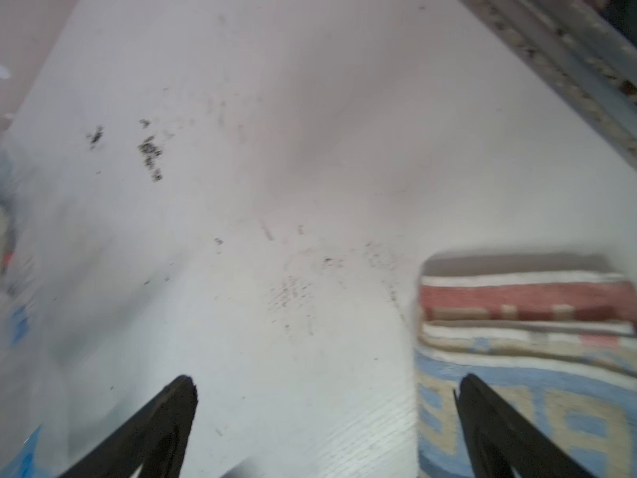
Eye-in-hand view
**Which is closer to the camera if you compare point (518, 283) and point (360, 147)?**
It's point (518, 283).

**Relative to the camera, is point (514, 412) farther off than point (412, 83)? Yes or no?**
no

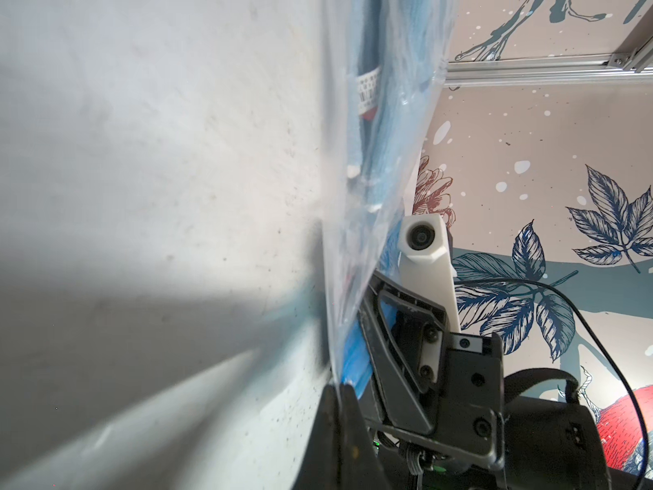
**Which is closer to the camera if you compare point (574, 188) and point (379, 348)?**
It's point (379, 348).

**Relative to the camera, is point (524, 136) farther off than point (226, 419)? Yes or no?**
yes

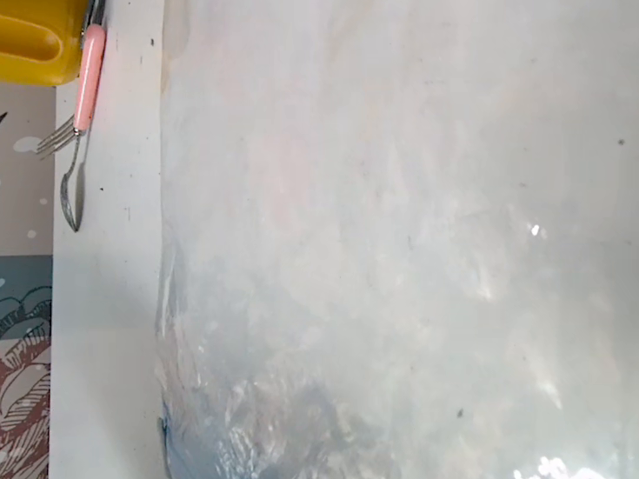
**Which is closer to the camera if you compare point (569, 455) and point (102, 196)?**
It's point (569, 455).

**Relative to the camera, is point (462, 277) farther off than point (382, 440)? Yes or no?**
no

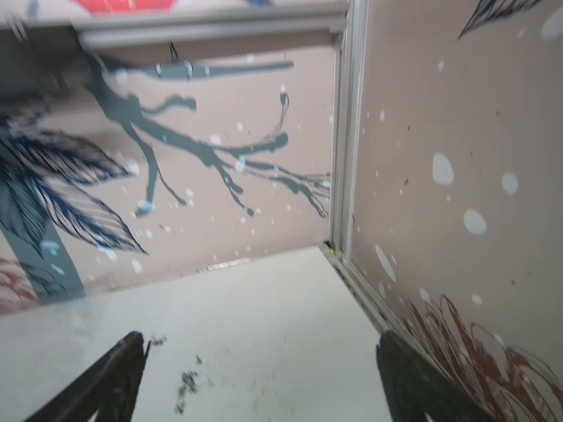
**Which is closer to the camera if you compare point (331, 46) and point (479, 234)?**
It's point (479, 234).

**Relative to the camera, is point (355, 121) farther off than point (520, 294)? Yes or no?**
yes

